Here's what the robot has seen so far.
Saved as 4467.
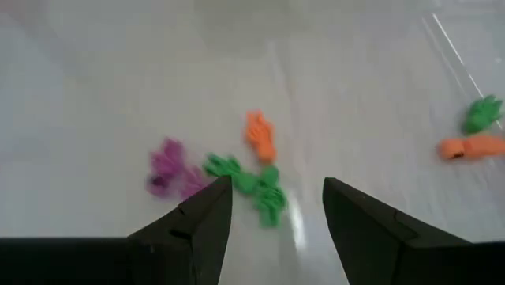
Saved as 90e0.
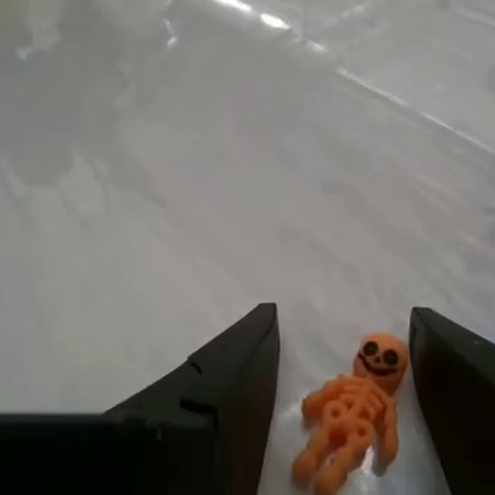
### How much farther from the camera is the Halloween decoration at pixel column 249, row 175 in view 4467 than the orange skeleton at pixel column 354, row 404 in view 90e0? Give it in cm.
6.3 centimetres

